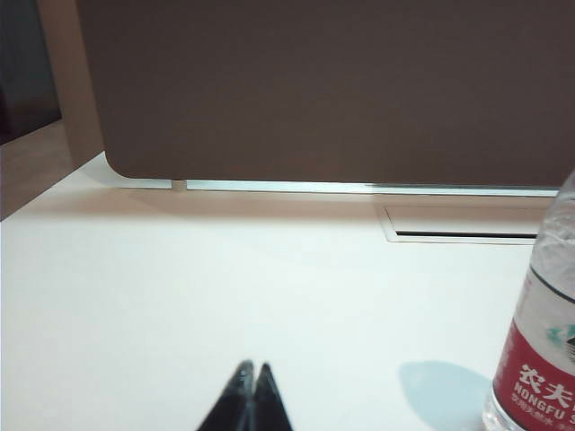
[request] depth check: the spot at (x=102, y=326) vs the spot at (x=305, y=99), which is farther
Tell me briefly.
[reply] Looks like the spot at (x=305, y=99).
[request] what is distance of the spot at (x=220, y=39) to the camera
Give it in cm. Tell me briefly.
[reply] Close to 52.3 centimetres.
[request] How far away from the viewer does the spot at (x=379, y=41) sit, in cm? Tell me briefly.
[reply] About 52.1 centimetres.
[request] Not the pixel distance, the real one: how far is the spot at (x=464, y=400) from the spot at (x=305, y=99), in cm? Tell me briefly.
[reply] Somewhere around 41.1 centimetres.
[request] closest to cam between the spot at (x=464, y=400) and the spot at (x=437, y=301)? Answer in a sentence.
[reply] The spot at (x=464, y=400) is nearer.
